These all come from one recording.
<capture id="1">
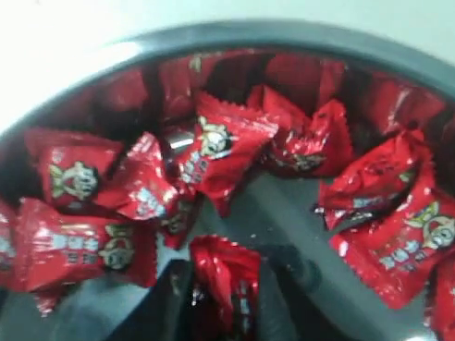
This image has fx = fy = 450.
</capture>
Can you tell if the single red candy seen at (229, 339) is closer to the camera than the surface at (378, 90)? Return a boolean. true
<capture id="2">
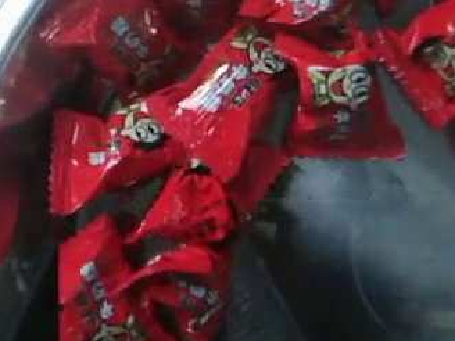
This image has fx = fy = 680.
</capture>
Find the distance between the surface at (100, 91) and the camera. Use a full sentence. The depth of the surface at (100, 91) is 18.0 centimetres.
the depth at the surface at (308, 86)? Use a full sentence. From the lens, the surface at (308, 86) is about 16.3 centimetres away.
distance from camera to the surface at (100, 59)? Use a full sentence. The z-distance from the camera to the surface at (100, 59) is 17.0 centimetres.
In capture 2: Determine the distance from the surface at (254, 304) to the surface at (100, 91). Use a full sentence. The real-world distance between the surface at (254, 304) and the surface at (100, 91) is approximately 9.6 centimetres.
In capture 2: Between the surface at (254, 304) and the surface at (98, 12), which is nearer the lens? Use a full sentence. Of the two, the surface at (98, 12) and the surface at (254, 304), the one nearest the camera is the surface at (254, 304).
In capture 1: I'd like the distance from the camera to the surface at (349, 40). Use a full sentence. The depth of the surface at (349, 40) is 12.9 centimetres.
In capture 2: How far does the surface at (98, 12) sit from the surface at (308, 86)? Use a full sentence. The distance of the surface at (308, 86) from the surface at (98, 12) is about 5.4 centimetres.
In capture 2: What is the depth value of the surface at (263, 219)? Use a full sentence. The distance between the lens and the surface at (263, 219) is 18.5 centimetres.
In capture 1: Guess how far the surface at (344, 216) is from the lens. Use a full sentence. From where the picture was taken, the surface at (344, 216) is about 14.6 centimetres away.
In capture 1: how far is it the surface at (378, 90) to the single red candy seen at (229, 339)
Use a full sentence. The distance separating the surface at (378, 90) and the single red candy seen at (229, 339) is roughly 8.4 centimetres.
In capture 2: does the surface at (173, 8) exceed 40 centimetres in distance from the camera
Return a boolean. false
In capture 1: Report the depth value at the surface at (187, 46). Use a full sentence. Looking through the camera, the surface at (187, 46) is about 13.3 centimetres away.
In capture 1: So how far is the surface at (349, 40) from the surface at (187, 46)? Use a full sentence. A string stretched from the surface at (349, 40) to the surface at (187, 46) would measure 4.6 centimetres.
